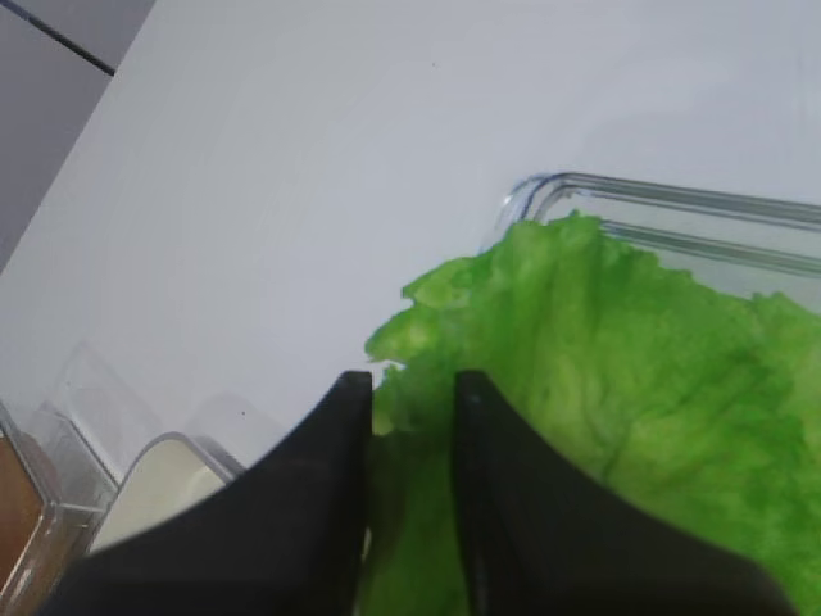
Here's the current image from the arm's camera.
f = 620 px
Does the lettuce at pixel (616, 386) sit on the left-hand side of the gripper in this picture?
No.
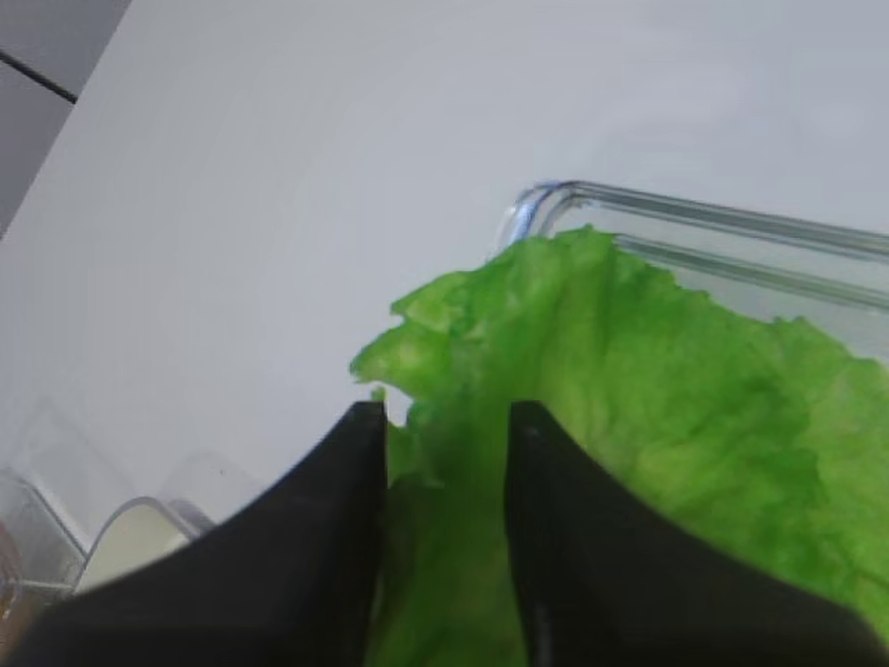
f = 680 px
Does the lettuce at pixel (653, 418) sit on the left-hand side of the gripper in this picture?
No.
